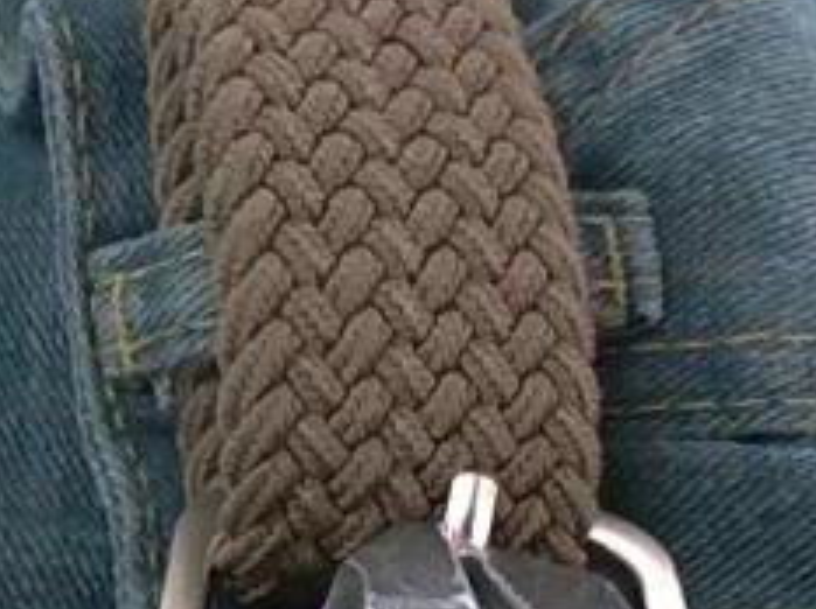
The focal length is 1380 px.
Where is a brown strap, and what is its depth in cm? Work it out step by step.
Pixel: (351, 124)
Edges: (153, 95), (521, 44)
Apparent size = √((521 - 153)² + (95 - 44)²) = 372 px
Physical size ≈ 3.0 cm
Depth = focal length × physical size / apparent size = 1380 × 3.0 / 372 = 11.1 cm
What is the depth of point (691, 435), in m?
0.114
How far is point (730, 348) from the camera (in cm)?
11.7
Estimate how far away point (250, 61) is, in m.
0.105
